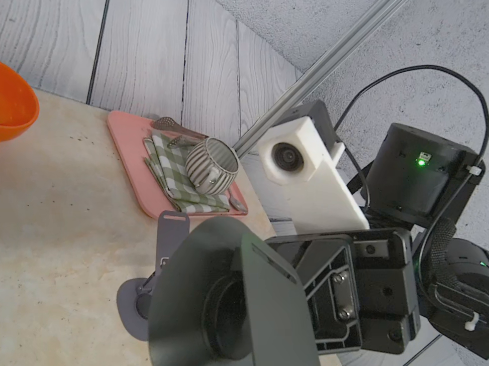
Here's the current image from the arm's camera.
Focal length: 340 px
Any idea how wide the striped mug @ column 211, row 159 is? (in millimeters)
97 millimeters wide.

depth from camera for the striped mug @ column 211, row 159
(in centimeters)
Its depth is about 62 centimeters.

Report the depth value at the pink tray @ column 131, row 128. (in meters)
I'd estimate 0.63 meters.

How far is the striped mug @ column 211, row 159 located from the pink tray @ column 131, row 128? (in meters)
They're about 0.16 meters apart.

